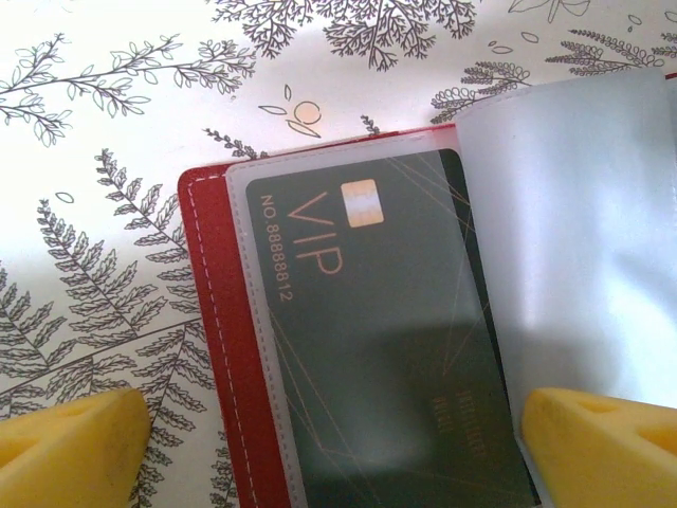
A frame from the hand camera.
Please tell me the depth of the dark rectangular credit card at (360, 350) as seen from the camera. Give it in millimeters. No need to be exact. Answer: 92 millimeters
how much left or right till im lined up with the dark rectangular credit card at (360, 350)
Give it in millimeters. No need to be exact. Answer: right 2 millimeters
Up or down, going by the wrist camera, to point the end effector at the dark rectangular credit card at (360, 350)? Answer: up
